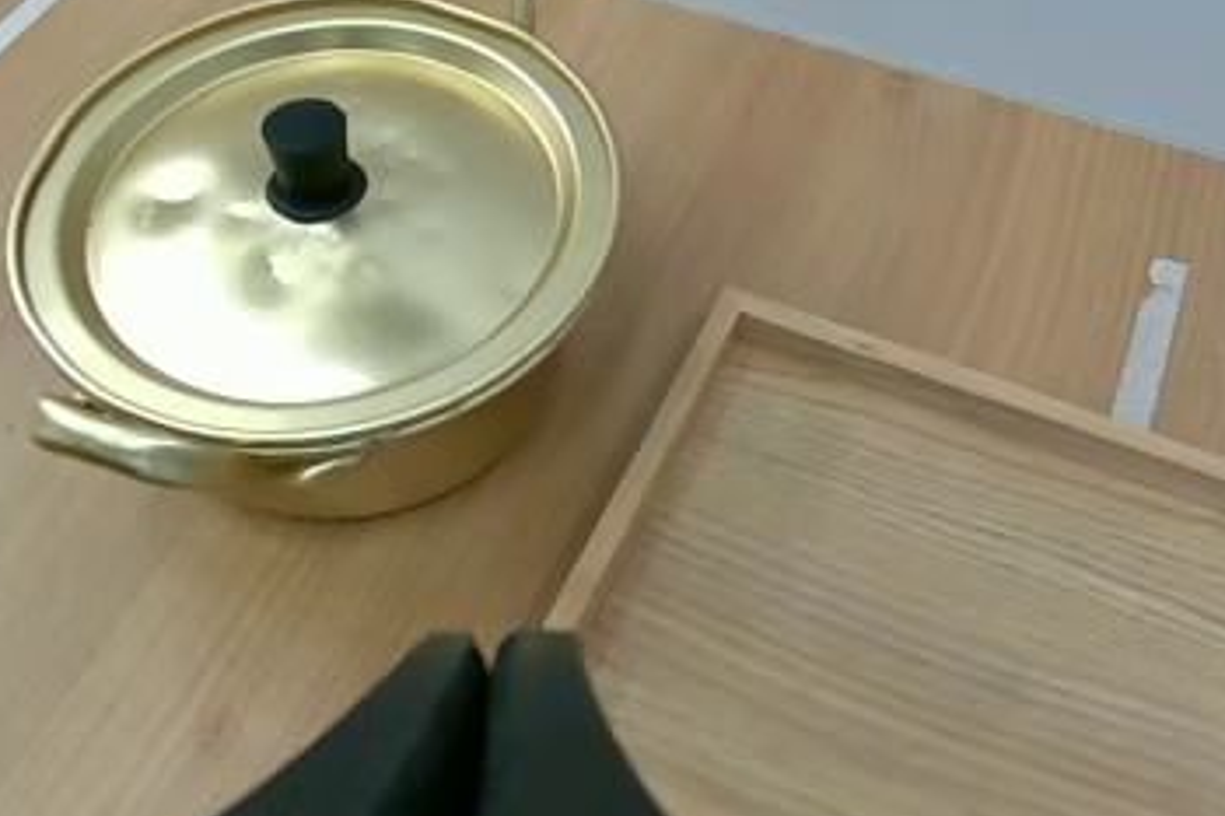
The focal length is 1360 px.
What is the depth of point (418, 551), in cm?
39.4
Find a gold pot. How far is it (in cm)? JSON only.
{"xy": [309, 243], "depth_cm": 36.5}
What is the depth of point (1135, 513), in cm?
39.1
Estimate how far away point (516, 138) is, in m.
0.400
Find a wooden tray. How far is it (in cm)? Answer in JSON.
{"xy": [1219, 765], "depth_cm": 34.7}
